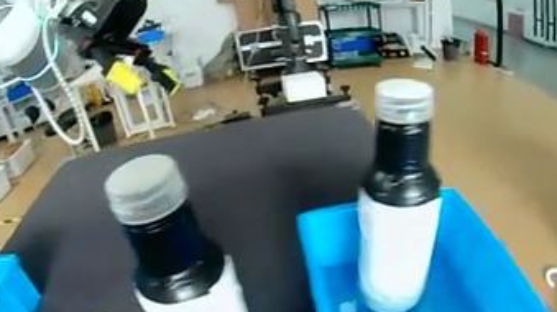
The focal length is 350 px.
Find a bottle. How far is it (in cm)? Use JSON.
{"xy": [188, 288], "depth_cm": 18.9}
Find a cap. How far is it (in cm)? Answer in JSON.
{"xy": [147, 189], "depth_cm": 16.1}
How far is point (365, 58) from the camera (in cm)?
357.0
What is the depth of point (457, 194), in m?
0.303
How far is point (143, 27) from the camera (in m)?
3.343
